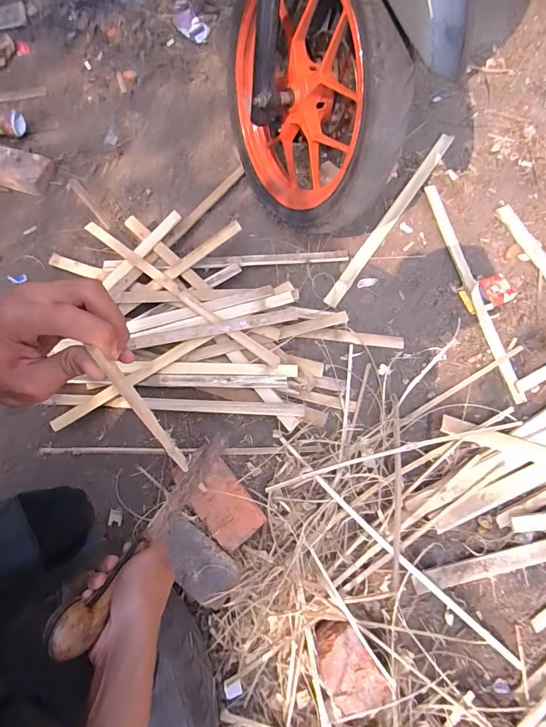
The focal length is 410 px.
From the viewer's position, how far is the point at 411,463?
0.756 metres

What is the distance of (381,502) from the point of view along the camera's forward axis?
28.28 inches

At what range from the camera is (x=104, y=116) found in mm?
1037

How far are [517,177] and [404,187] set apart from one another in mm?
278

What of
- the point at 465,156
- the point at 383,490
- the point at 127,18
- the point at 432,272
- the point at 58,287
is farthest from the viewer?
the point at 127,18

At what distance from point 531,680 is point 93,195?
1.262 metres

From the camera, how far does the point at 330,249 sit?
924 mm

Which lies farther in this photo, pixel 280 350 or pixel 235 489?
pixel 280 350

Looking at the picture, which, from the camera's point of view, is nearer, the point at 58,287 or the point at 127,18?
the point at 58,287

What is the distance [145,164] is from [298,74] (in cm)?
44.5

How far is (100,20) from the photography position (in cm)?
113.5

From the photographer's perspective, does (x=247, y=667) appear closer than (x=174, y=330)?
Yes

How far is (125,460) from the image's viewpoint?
0.777m

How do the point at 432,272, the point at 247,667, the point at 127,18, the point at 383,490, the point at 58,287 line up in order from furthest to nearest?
the point at 127,18 > the point at 432,272 > the point at 383,490 > the point at 247,667 > the point at 58,287

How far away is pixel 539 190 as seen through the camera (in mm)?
984

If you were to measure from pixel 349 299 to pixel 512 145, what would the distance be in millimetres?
604

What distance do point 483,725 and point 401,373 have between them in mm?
566

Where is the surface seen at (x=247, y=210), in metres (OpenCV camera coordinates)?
(-0.061, -0.360, 0.970)

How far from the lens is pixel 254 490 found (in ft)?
2.520

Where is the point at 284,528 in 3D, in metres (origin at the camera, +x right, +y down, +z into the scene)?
(0.020, 0.290, 0.725)

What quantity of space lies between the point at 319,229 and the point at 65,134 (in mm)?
706

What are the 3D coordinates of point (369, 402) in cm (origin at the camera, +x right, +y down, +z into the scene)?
(19.1, 7.6, 81.8)

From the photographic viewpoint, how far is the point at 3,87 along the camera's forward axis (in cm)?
109.2
